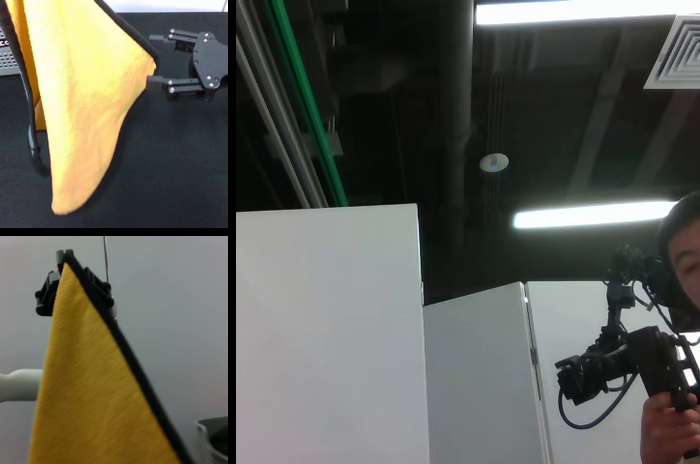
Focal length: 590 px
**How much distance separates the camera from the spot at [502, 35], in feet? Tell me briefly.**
Estimated at 9.3 ft.

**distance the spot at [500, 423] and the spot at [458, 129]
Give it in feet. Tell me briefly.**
Close to 6.9 ft.

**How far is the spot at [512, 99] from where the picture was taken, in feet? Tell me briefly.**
I'd say 11.3 ft.

